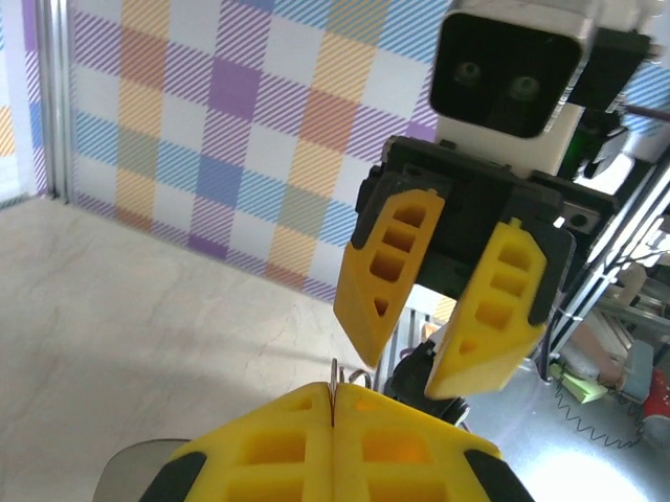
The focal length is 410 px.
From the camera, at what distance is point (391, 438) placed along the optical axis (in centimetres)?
7.2

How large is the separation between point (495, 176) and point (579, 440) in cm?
64.7

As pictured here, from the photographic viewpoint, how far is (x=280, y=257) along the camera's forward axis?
84.1 cm

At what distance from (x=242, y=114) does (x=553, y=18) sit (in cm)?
68.3

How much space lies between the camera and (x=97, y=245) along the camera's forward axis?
0.72 m

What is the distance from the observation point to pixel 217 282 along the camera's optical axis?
0.72 meters

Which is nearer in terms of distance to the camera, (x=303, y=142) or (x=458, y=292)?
(x=458, y=292)

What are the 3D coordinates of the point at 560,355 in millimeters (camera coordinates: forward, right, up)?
(756, 429, -190)

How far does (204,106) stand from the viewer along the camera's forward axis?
74.2 cm

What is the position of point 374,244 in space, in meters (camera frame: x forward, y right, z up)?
(0.142, 0.016, 0.003)

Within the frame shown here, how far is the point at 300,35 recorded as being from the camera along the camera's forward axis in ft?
2.15

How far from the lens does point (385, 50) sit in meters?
0.64

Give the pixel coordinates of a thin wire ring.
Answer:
(335, 374)

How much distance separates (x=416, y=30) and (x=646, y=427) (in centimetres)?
73.1

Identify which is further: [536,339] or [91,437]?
[91,437]

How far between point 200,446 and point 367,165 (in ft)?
2.26

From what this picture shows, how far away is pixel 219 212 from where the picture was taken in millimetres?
828

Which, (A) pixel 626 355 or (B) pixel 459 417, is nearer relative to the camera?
(B) pixel 459 417
